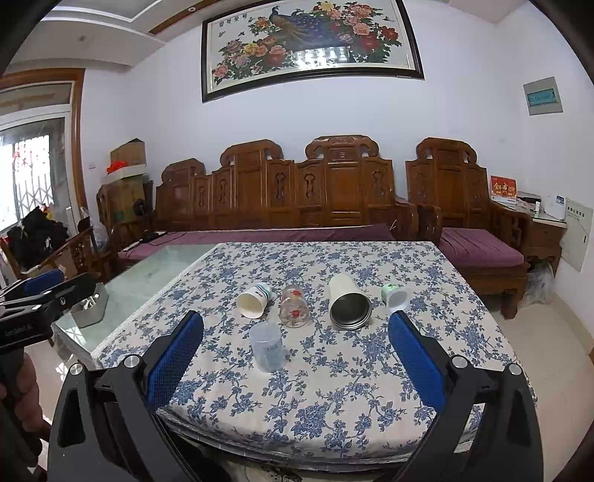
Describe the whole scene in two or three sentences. Several cups and similar containers sit on a table covered with a blue-and-white floral cloth, with black gripper arms with blue pads in the foreground. Behind the table is a carved wooden bench with purple cushioning and a matching armchair. A framed picture of a peacock and flowers hangs on the white wall above.
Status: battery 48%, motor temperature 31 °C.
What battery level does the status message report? The battery level is reported as 48%.
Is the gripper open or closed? The gripper is open.
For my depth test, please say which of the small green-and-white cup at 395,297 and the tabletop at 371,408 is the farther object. It would be the small green-and-white cup.
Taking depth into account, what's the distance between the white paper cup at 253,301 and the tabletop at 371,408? I get 34.8 cm.
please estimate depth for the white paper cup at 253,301 Estimated at 52.1 cm.
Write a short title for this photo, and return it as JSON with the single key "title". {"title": "Cups on a Floral Tablecloth in a Living Room"}
